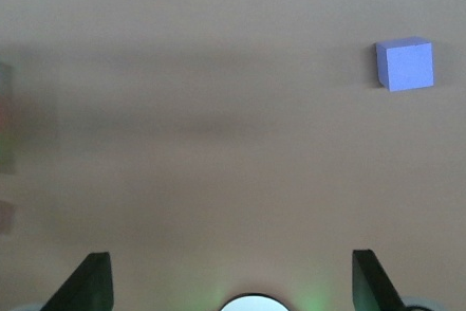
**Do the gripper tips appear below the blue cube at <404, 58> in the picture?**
yes

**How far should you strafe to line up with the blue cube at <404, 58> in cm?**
right: 20.6 centimeters

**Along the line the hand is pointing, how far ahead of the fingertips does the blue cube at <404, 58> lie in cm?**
38.9 centimeters

